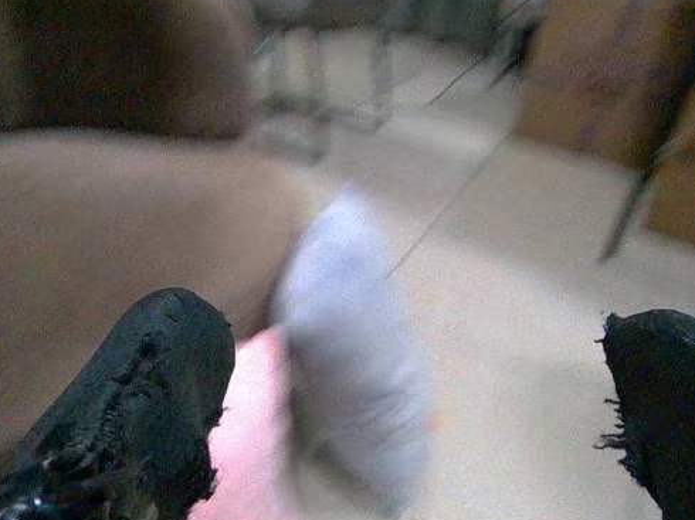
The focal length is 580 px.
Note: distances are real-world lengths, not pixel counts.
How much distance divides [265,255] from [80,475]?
0.597 meters

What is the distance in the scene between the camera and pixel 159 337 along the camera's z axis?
0.253ft

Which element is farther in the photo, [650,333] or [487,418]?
[487,418]

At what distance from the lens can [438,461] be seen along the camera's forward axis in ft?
2.761

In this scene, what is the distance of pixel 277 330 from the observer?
0.582 meters

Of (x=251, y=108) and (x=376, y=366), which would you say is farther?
(x=251, y=108)

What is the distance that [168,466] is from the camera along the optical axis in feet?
0.238

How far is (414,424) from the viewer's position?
29.42 inches

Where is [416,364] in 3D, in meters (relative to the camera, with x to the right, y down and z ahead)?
(0.092, 0.141, 0.765)

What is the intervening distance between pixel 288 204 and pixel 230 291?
0.630 ft

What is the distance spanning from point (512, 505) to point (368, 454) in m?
0.239

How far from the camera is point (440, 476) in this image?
0.822 metres

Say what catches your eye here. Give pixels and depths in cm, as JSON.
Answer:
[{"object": "grey pillow", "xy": [346, 346], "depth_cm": 62.2}]

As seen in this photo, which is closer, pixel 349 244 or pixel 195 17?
pixel 349 244

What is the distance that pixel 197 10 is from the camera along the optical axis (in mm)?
825

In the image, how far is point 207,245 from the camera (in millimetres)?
616

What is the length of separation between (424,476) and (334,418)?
217mm

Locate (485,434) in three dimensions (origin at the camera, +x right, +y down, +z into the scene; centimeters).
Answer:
(21.6, 27.3, 88.7)
